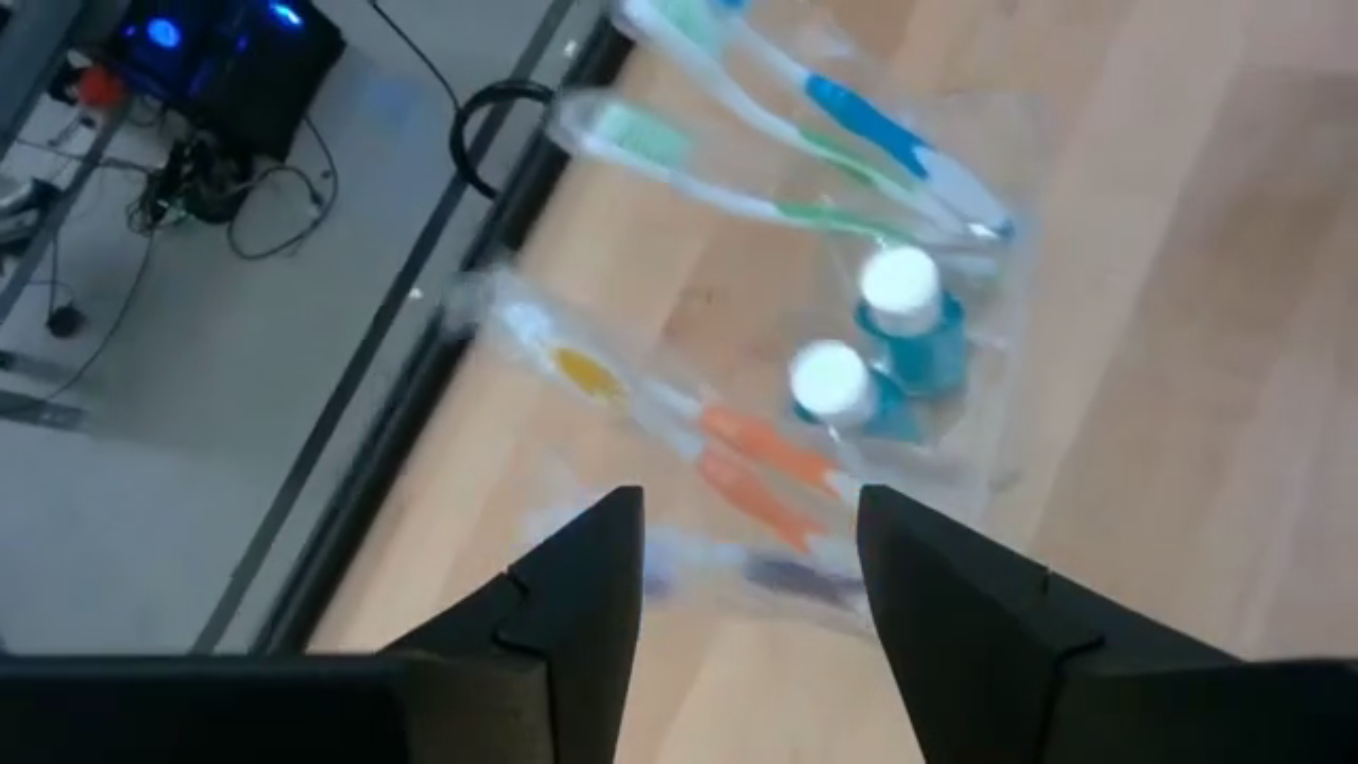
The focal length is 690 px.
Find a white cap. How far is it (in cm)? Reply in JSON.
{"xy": [898, 279], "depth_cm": 20.4}
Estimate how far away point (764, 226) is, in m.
0.339
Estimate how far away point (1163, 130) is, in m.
0.276
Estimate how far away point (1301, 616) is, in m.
0.217
